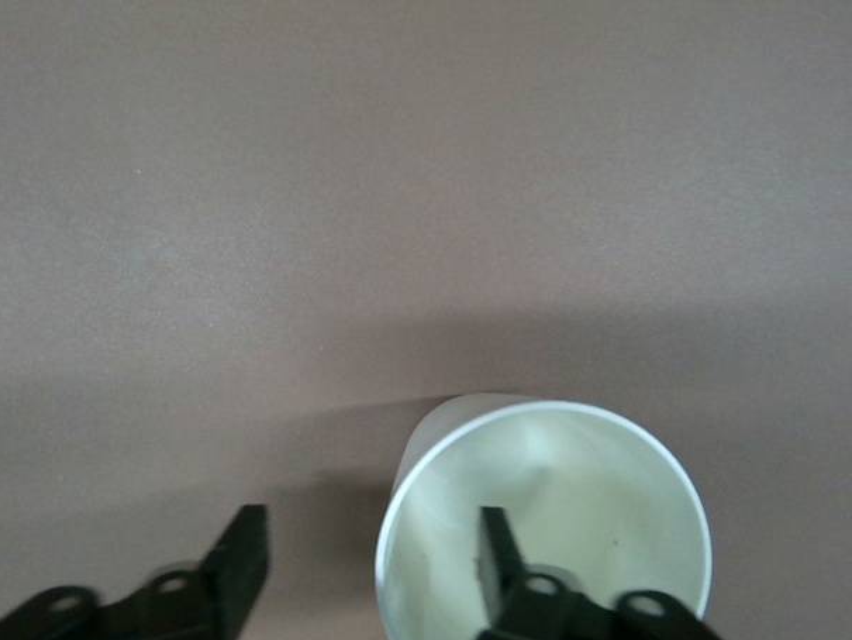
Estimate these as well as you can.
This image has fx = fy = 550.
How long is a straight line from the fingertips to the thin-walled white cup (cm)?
7.2 cm

